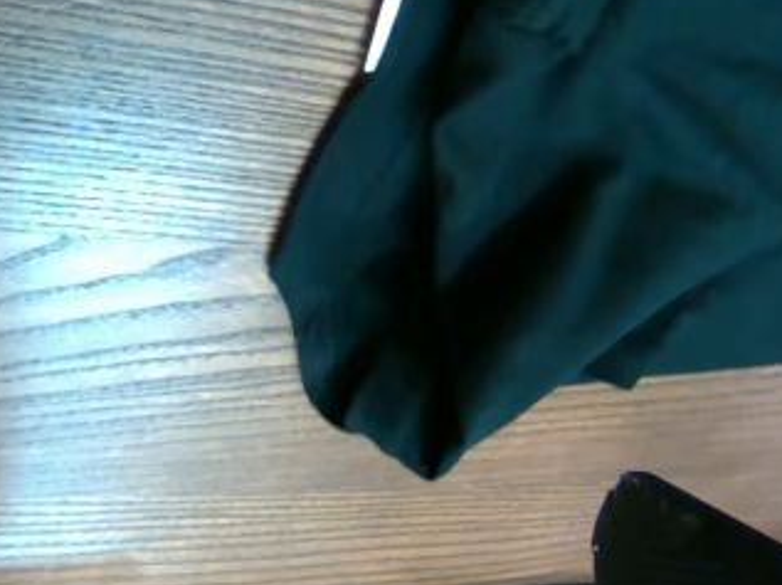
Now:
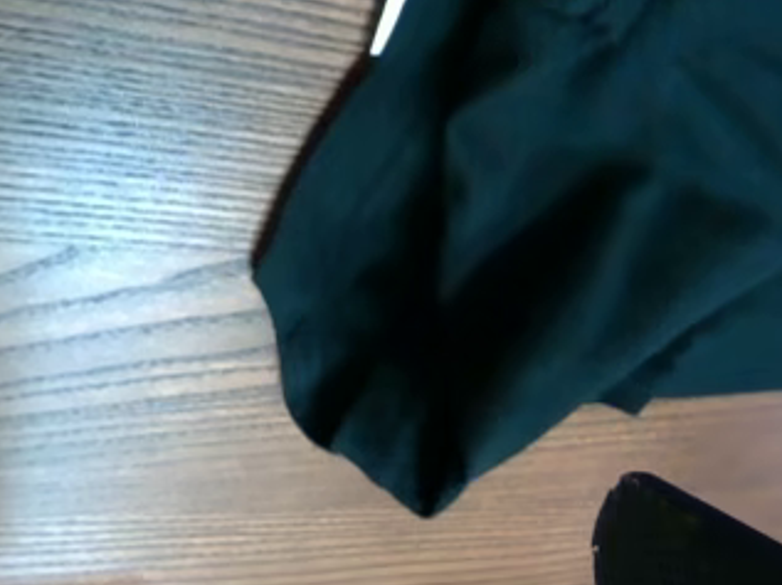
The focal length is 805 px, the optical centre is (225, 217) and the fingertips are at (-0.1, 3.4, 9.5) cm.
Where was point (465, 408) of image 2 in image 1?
[463, 382]
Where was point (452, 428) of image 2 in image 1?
[452, 400]
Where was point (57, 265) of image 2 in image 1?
[52, 253]
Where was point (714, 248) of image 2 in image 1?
[684, 230]
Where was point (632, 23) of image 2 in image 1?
[589, 35]
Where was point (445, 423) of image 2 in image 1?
[446, 396]
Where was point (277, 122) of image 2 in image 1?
[250, 120]
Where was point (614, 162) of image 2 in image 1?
[587, 156]
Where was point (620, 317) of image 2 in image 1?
[600, 296]
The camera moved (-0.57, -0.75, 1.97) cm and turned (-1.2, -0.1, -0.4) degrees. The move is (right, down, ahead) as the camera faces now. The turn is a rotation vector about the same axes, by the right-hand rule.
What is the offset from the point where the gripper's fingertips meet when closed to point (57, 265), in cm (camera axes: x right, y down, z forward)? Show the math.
Same point in image 1: (52, 253)
Lens distortion: small
With the camera's turn undone = (52, 253) rotated by (1.2, 0.1, 0.4) degrees = (53, 235)
Parallax in y = 235 - 265 = -30 px
Pixels from centre = 235 - 217 = 18 px
Depth = (focal length * move down - pixels from centre * move ahead) / parallax = (805 * (-0.75) - 18 * 1.97) / (-30) = (-603.75 - 35.46) / (-30) = -639.21 / (-30) = 21.3 cm
Right of the camera = (x - centre x) * depth / focal length = (57 - 225) * 21.3 / 805 = -4.4 cm
Down from the camera = (y - centre y) * depth / focal length = (265 - 217) * 21.3 / 805 = 1.3 cm
Offset = (right, down, depth) - fingertips = (-4.4, 1.3, 21.3) - (-0.1, 3.4, 9.5) = (-4.3, -2.1, 11.8) cm
Between the fingers? no
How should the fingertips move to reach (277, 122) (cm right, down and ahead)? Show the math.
Same point in image 1: (250, 120)
Lens distortion: small
With the camera's turn undone = (250, 120) rotated by (1.2, 0.1, 0.4) degrees = (252, 103)
Parallax in x = 252 - 277 = -25 px
Pixels from centre = 252 - 225 = 27 px
Depth = (focal length * move right - pixels from centre * move ahead) / parallax = (805 * (-0.57) - 27 * 1.97) / (-25) = (-458.85 - 53.19) / (-25) = -512.04 / (-25) = 20.5 cm
Right of the camera = (x - centre x) * depth / focal length = (277 - 225) * 20.5 / 805 = 1.3 cm
Down from the camera = (y - centre y) * depth / focal length = (122 - 217) * 20.5 / 805 = -2.4 cm
Offset = (right, down, depth) - fingertips = (1.3, -2.4, 20.5) - (-0.1, 3.4, 9.5) = (1.4, -5.8, 11.0) cm
Between the fingers? no
